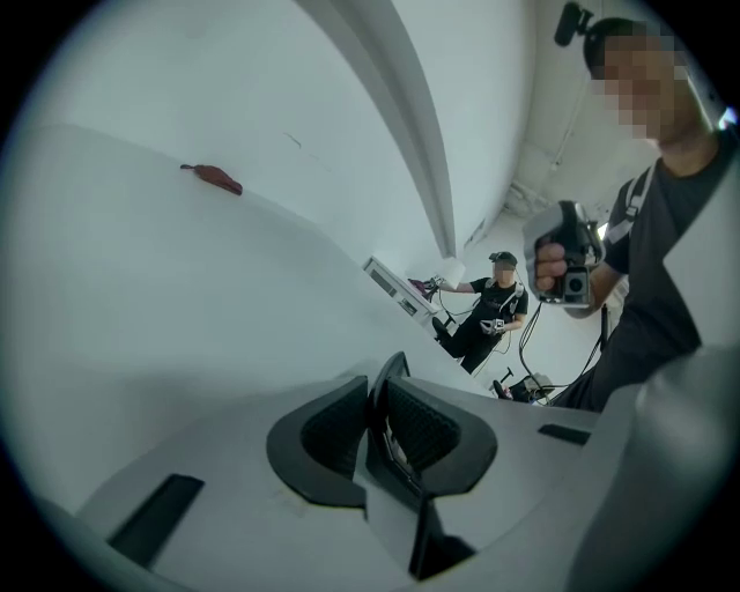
In camera coordinates, point (238, 323) has a depth of thirteen centimetres.
Measured from the camera, the closer of point (349, 149) and point (320, 331) is point (320, 331).
Depth-wise, point (402, 133) exceeds point (222, 350) by forty-nine centimetres.
Of point (322, 327) and point (256, 217), the more remote from the camera is point (256, 217).
A straight line from point (349, 149) to point (320, 331) would be sixty-eight centimetres long.
